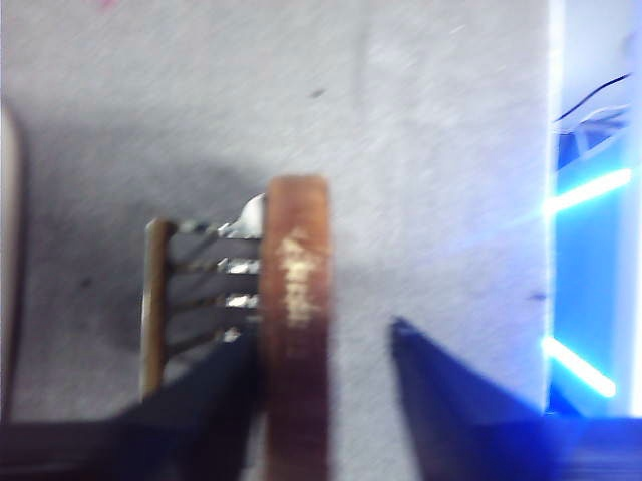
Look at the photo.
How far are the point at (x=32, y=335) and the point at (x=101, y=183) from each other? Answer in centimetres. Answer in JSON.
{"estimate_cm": 9.5}
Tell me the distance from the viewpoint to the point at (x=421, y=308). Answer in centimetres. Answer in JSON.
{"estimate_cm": 24.8}
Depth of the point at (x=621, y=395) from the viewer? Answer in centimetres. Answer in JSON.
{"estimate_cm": 27.1}
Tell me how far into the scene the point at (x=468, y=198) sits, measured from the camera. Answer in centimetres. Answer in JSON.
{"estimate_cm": 24.7}
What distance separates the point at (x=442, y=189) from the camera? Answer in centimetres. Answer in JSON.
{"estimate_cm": 24.8}
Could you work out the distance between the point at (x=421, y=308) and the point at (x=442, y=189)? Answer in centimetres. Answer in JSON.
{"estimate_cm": 6.5}
